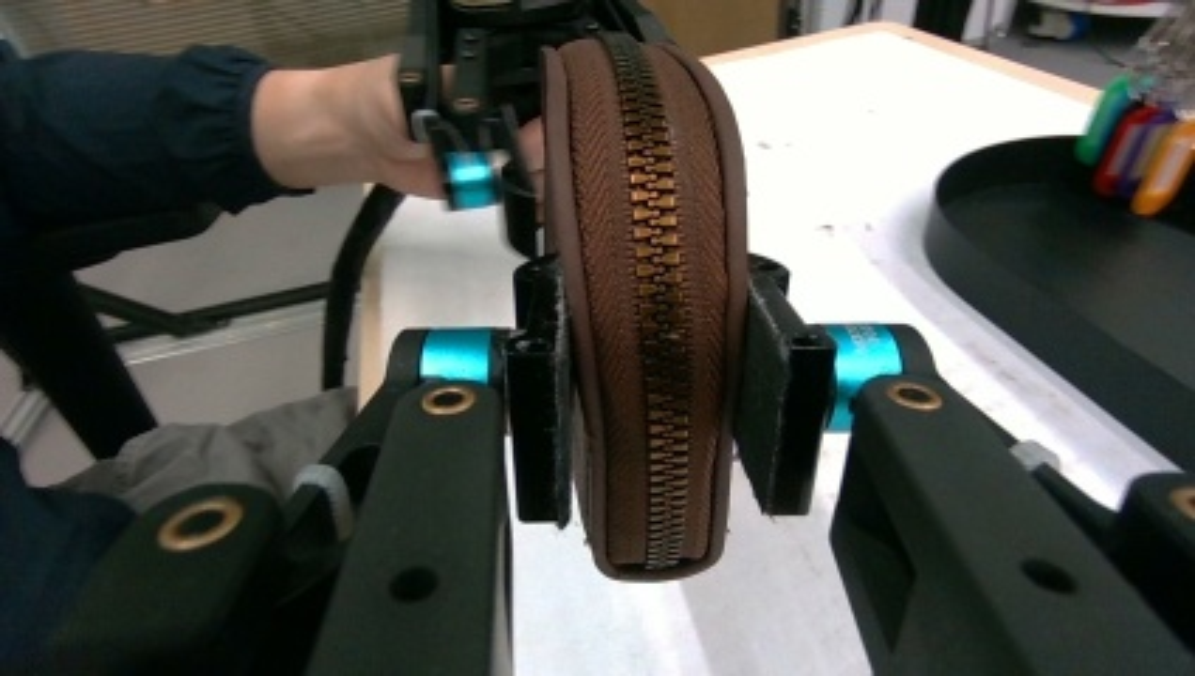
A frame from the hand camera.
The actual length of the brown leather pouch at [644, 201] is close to 9.4 cm.
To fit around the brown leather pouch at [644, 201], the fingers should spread 2.8 cm.
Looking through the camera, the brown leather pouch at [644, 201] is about 9.2 cm away.
